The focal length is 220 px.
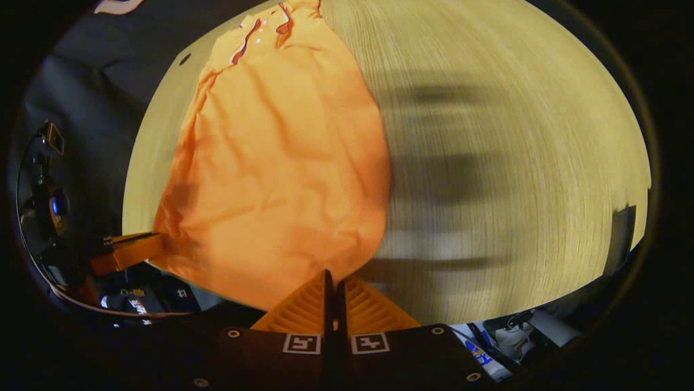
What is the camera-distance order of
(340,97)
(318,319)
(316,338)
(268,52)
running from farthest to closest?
(268,52) > (340,97) > (318,319) > (316,338)

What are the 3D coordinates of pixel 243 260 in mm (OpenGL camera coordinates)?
(-91, -68, -175)

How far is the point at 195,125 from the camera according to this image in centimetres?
22.7

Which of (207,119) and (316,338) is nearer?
(316,338)

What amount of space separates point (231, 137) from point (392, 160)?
0.17 m

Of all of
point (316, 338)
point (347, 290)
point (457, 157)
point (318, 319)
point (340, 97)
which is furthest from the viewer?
point (340, 97)

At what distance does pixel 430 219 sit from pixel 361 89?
133 millimetres

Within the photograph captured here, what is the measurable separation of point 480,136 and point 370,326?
15.7 cm

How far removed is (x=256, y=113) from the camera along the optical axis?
7.77 inches

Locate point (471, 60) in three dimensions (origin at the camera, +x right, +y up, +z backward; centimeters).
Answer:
(12.5, 14.3, -14.8)

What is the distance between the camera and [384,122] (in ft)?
0.53

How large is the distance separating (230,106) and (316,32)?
15.3 cm

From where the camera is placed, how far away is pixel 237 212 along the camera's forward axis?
186mm

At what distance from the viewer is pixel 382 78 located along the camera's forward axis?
17.1cm

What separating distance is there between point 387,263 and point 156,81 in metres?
0.99

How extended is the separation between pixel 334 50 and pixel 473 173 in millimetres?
194

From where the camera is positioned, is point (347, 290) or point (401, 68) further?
point (401, 68)

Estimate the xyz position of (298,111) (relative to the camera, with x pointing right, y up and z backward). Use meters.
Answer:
(-0.043, 0.088, -0.184)

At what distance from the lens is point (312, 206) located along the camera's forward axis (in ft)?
0.54

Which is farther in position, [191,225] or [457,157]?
[191,225]

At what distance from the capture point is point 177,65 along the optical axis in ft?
1.26

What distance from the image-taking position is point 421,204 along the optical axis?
5.71 inches

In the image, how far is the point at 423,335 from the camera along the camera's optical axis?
6.5 cm
